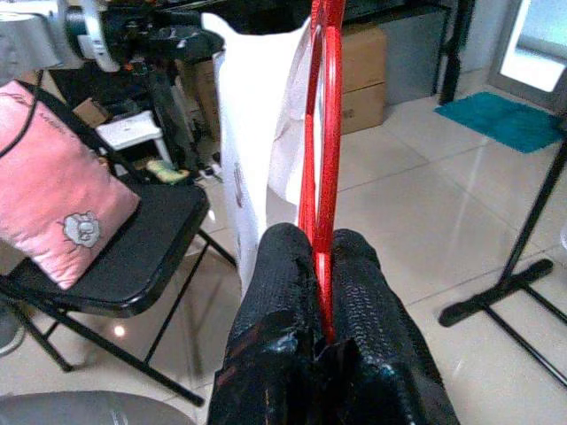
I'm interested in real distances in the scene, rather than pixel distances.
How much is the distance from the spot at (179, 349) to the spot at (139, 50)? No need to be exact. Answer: 88 centimetres
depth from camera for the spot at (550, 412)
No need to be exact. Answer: 75 centimetres
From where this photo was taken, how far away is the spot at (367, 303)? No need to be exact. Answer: 7 centimetres
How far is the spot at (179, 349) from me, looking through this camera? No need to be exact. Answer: 101 centimetres
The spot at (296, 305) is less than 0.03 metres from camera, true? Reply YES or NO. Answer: NO
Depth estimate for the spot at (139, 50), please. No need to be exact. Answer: 34 centimetres
